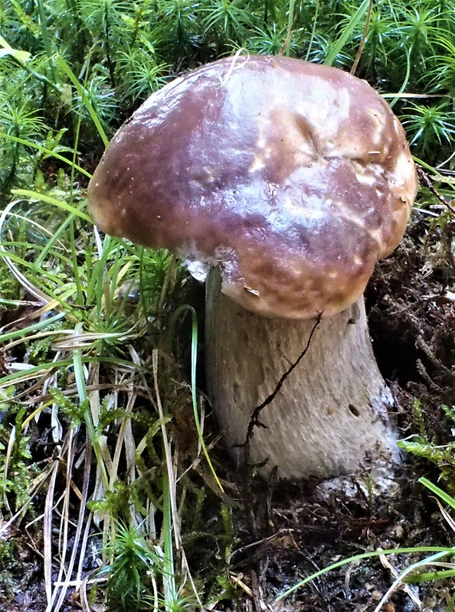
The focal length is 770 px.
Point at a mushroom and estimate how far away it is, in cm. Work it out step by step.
Position in the image: (274, 245)
Edge pixels: (225, 59), (329, 475)
Size in the image = √((329 − 225)² + (475 − 59)²) = 429 px
Physical size ≈ 12.5 cm
Depth = focal length × physical size / size in the image = 770 × 12.5 / 429 = 22.4 cm
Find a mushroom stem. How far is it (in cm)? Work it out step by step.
Position in the image: (306, 398)
Edge pixels: (207, 321), (397, 459)
Size in the image = √((397 − 207)² + (459 − 321)²) = 235 px
Physical size ≈ 8.0 cm
Depth = focal length × physical size / size in the image = 770 × 8.0 / 235 = 26.2 cm
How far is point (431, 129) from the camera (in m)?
0.325
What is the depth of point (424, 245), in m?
0.309
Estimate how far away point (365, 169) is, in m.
0.229
